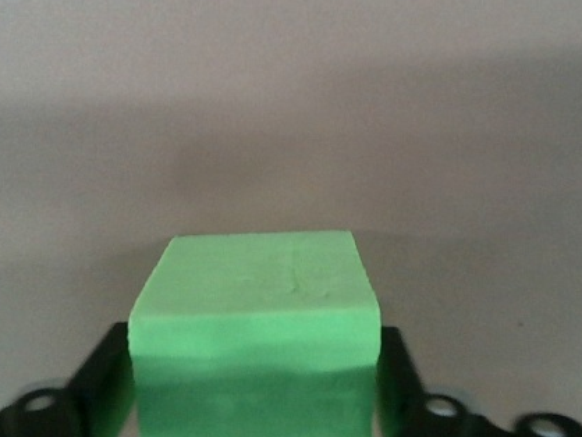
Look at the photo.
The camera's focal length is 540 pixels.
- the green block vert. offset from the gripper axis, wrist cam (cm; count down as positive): -2.7
